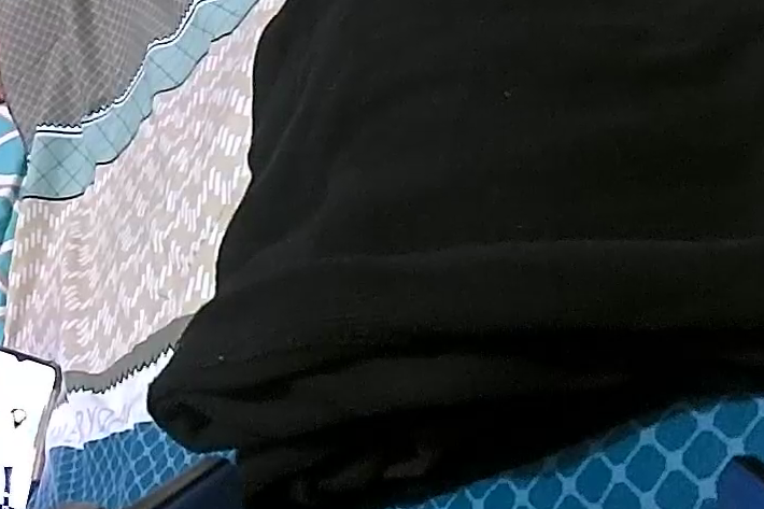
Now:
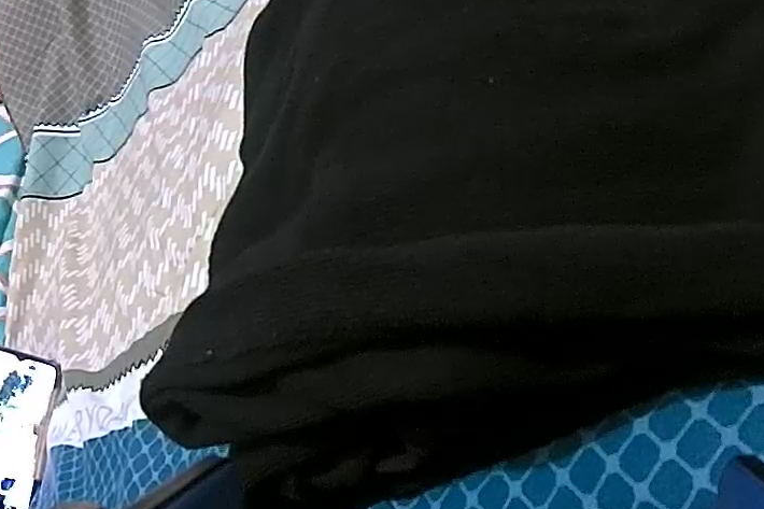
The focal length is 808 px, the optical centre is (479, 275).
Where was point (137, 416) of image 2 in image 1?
[140, 418]
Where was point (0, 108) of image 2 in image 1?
[2, 107]
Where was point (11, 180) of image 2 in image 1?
[12, 179]
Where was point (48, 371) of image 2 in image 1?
[48, 372]
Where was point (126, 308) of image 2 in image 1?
[128, 310]
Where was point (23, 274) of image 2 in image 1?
[23, 274]
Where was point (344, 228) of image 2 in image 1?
[359, 237]
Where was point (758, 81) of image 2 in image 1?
out of view
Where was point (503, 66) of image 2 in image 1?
[517, 80]
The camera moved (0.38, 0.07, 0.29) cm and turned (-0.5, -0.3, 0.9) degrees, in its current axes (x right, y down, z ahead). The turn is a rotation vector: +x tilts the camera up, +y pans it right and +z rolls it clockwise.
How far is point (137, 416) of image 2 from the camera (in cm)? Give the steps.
Match in image 1: (140, 418)
Lens distortion: too large to triangulate
Depth by eye: about 41.6 cm
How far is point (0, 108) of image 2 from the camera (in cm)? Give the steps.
Match in image 1: (2, 107)
Lens distortion: too large to triangulate
Depth by eye: about 88.2 cm
